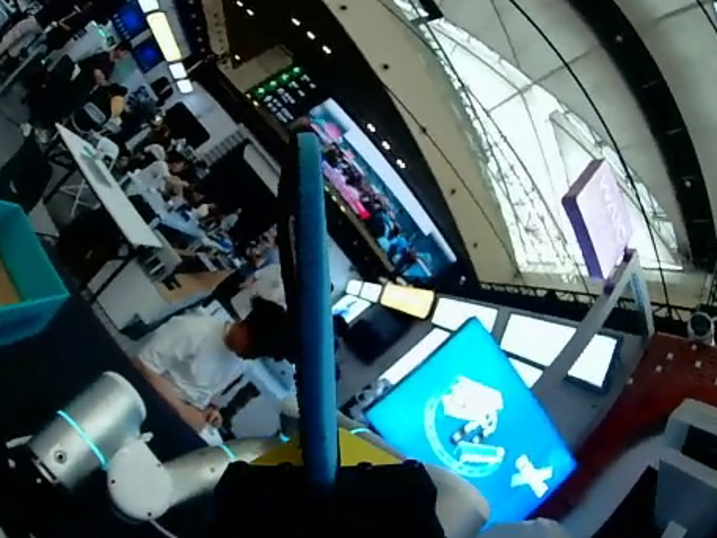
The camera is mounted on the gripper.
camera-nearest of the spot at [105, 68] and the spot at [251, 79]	the spot at [105, 68]
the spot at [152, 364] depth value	1.08 m
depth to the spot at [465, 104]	5.14 m
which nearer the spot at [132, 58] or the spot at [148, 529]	the spot at [148, 529]
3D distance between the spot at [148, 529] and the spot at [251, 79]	7.46 m
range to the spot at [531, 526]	0.39 m
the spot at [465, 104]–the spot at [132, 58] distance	6.26 m
